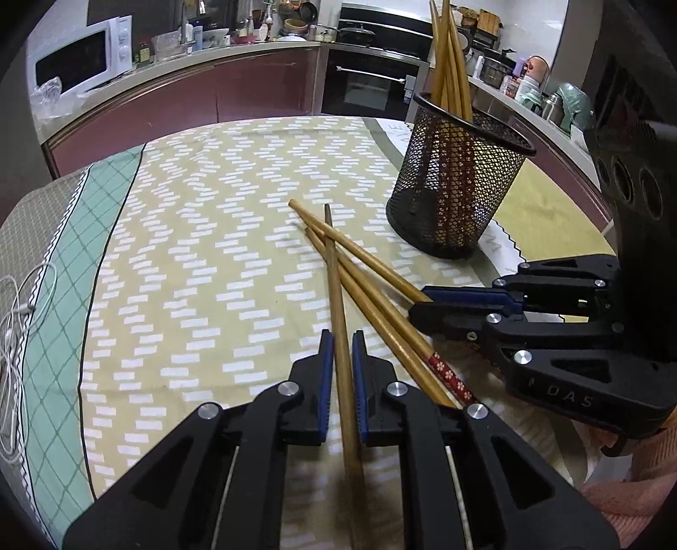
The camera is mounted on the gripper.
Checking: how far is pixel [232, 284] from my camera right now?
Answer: 14.3 cm
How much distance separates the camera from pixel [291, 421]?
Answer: 6.9 cm
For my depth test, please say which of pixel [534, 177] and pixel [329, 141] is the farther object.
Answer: Pixel [534, 177]
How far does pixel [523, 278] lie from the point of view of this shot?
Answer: 12.5 cm
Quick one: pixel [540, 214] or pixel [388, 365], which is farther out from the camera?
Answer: Pixel [540, 214]
